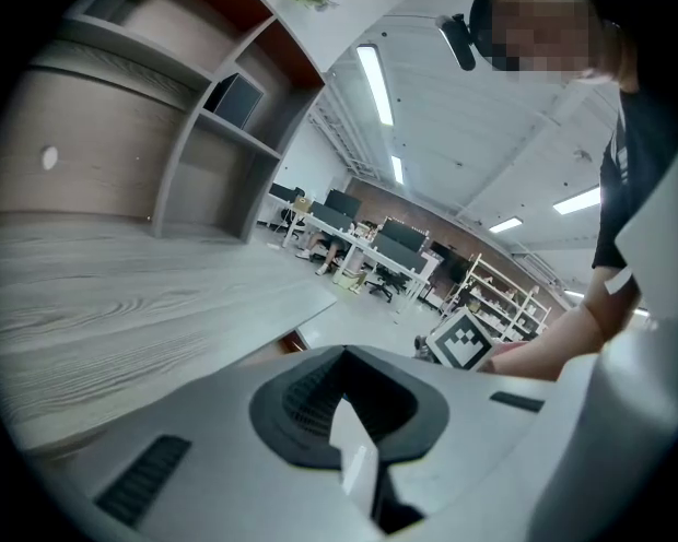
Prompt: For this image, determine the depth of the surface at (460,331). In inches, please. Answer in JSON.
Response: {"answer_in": 7.6}

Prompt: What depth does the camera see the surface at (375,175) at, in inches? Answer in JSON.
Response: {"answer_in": 152.3}

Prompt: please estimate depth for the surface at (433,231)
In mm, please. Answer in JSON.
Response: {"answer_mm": 3661}

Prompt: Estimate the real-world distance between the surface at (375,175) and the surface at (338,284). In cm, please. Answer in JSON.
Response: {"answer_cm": 326.5}

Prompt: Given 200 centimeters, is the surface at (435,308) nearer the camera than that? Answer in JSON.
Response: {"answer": false}

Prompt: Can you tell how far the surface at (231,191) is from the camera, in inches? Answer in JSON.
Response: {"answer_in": 16.5}

